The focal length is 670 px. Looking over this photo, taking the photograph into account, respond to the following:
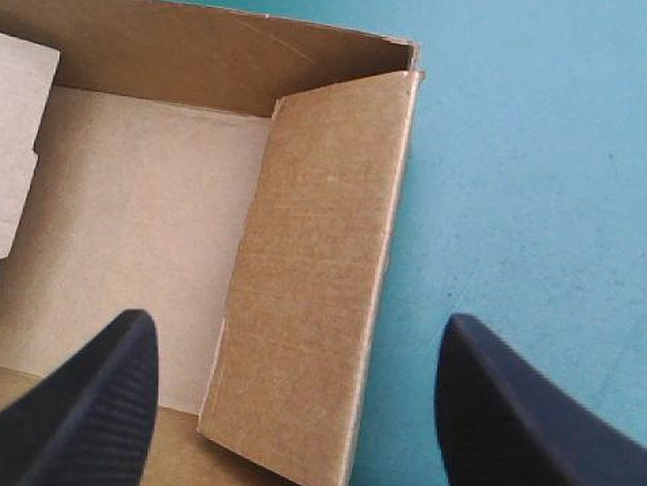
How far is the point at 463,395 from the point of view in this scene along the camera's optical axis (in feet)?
0.358

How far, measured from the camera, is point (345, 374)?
245mm

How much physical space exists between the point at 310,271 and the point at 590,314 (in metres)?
0.169

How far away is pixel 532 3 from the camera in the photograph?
395 millimetres

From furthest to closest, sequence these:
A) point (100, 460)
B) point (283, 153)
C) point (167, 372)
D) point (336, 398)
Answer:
1. point (167, 372)
2. point (283, 153)
3. point (336, 398)
4. point (100, 460)

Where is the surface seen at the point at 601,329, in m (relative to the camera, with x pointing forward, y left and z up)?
(0.362, -0.144, -0.044)

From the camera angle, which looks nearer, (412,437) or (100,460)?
(100,460)

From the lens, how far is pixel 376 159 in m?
0.264

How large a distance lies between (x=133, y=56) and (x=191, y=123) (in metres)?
0.070

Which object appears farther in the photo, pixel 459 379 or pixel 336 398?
pixel 336 398

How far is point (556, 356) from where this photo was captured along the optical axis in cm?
36.3

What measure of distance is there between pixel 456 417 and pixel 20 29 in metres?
0.312

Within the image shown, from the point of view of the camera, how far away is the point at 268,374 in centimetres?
28.3

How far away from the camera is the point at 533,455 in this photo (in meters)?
0.083

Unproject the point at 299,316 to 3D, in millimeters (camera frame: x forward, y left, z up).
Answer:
(277, 10, -30)

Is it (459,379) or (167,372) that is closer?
(459,379)

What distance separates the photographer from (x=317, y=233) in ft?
0.928

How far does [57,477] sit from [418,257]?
12.34 inches

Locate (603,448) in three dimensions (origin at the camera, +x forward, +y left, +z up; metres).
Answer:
(0.082, -0.032, -0.024)

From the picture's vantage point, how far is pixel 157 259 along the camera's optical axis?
39.5cm

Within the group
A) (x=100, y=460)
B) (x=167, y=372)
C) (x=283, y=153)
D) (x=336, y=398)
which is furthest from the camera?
(x=167, y=372)

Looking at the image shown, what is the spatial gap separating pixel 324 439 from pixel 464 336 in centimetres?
14.7

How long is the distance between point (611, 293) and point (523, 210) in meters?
0.061
